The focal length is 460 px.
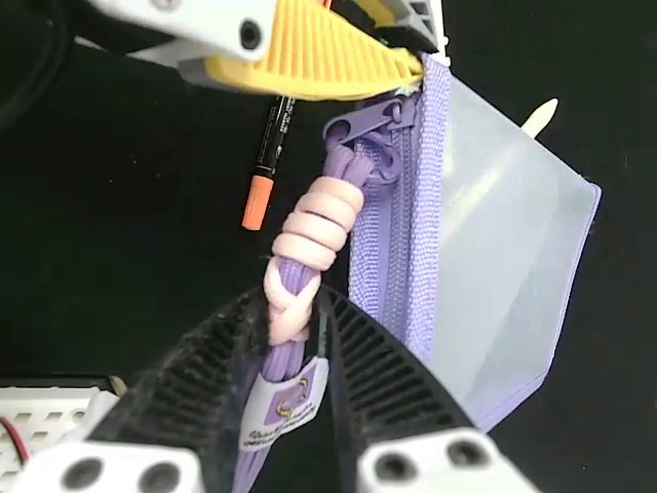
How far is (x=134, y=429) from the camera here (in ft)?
0.27

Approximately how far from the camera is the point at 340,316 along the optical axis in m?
0.12

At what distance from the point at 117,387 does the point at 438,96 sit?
0.589 feet

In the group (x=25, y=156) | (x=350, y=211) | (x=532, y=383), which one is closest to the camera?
(x=350, y=211)

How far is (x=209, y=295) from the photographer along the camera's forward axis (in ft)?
0.74

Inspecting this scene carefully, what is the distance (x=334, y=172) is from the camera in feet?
0.42

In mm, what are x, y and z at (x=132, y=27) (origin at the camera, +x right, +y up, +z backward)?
(-32, 36, -80)

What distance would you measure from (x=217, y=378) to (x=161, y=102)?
15.7 cm

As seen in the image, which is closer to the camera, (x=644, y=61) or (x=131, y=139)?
(x=131, y=139)

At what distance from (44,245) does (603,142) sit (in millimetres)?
337

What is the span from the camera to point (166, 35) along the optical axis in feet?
0.27

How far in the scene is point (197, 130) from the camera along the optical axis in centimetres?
21.9

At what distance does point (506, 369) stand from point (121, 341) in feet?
0.72

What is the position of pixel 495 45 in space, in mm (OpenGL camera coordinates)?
(104, 117, -281)

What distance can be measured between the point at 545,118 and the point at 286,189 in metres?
0.18

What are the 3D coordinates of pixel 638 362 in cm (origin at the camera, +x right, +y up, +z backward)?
(22.8, -8.7, -33.7)

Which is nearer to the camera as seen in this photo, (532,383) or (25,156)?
(25,156)

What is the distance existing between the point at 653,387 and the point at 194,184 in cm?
35.7

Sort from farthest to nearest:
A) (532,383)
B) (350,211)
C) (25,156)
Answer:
(532,383)
(25,156)
(350,211)

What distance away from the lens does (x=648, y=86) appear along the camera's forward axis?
0.33 metres

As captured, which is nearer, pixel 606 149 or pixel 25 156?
pixel 25 156

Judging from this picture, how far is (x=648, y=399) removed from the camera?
13.50 inches

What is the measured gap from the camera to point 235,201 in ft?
0.74
